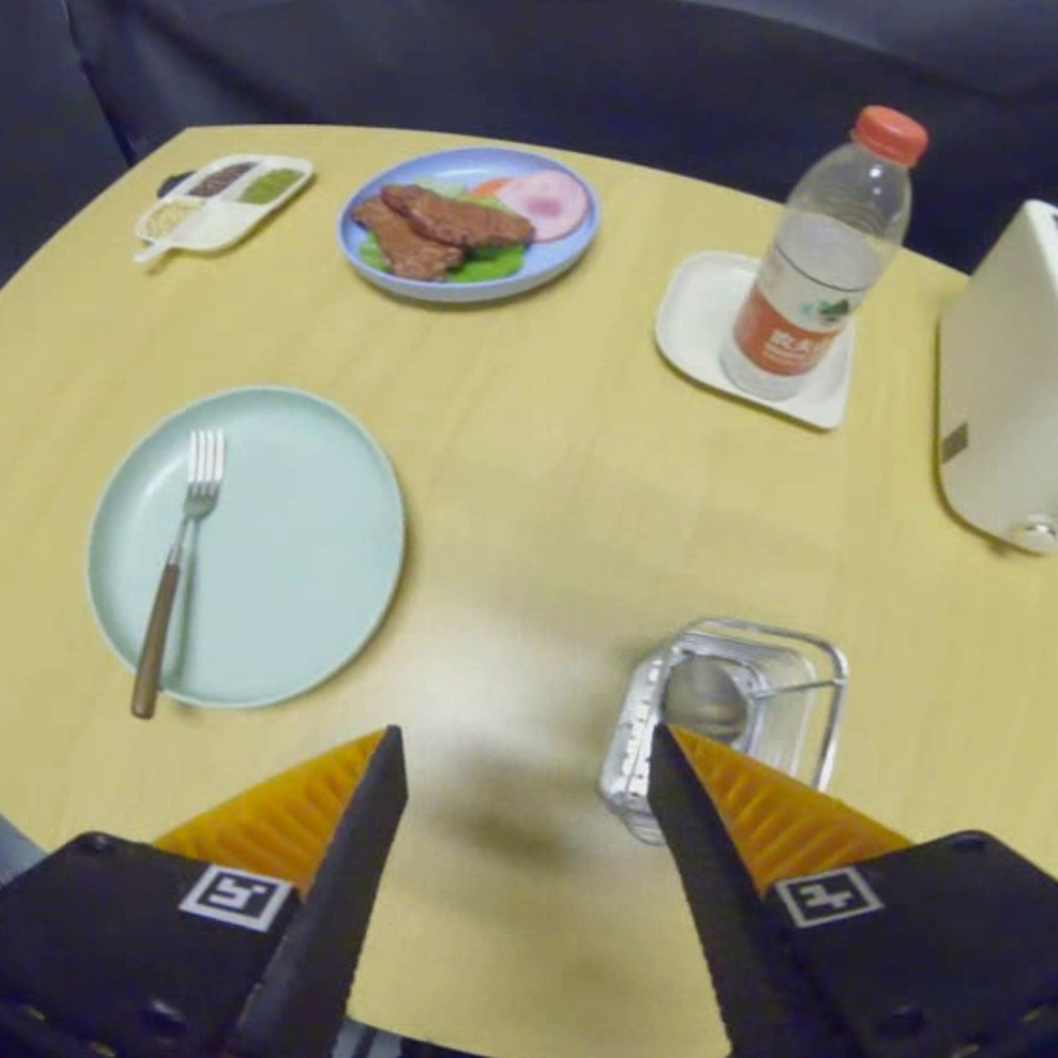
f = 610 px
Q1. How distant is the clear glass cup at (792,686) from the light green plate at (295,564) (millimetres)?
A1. distance from the light green plate at (295,564) to the clear glass cup at (792,686) is roughly 270 millimetres

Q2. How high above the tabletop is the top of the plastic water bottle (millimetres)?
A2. Measured up from the tabletop, the highest point of the plastic water bottle is at 216 millimetres.

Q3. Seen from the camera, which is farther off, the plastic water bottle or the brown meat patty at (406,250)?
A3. Seen from the camera, of the plastic water bottle and the brown meat patty at (406,250) the further one is the brown meat patty.

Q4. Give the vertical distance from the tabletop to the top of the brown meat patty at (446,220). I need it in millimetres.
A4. Measured up from the tabletop, the highest point of the brown meat patty at (446,220) is at 38 millimetres.

